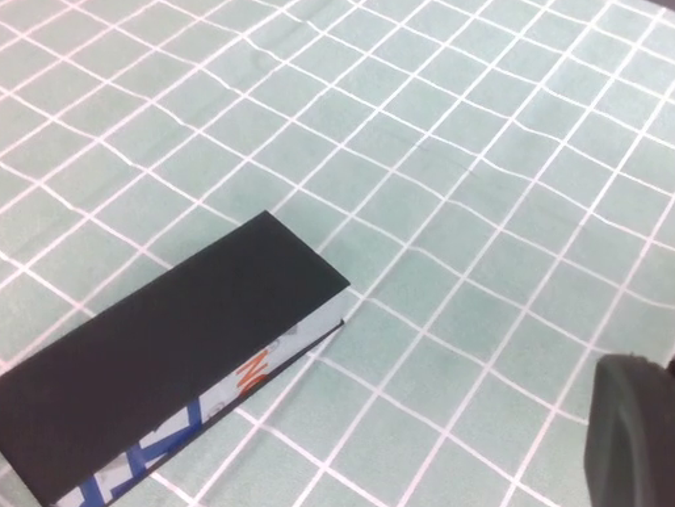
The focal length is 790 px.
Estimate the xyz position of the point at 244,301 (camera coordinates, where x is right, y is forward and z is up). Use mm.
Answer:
(-44, 380, -23)

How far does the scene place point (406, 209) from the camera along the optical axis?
1.570 ft

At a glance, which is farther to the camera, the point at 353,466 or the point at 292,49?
the point at 292,49

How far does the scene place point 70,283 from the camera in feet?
1.422

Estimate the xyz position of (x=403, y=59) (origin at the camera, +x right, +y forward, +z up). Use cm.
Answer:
(4.7, 56.5, 13.9)

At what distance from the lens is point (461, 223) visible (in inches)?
18.68

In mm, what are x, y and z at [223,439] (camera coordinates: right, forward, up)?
(-54, 380, -88)

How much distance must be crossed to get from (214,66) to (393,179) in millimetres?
154

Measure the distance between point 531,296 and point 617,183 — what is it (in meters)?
0.113

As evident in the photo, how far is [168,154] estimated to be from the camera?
495mm

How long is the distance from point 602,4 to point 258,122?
29.7 cm

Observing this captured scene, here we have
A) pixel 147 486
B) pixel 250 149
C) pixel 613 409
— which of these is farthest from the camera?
pixel 250 149

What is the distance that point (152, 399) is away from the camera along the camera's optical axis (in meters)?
0.348

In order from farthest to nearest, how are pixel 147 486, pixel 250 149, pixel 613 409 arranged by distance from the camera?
pixel 250 149, pixel 147 486, pixel 613 409

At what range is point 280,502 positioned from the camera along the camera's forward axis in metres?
0.365

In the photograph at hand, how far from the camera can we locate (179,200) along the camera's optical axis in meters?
0.473

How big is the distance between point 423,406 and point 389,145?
185 mm

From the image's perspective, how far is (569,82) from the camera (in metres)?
0.560

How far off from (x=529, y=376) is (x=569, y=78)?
0.249 meters

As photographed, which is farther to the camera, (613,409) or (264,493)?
(264,493)

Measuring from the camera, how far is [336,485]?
0.372 metres

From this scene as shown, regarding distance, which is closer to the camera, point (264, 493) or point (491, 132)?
point (264, 493)

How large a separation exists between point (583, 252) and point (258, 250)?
19.5 centimetres
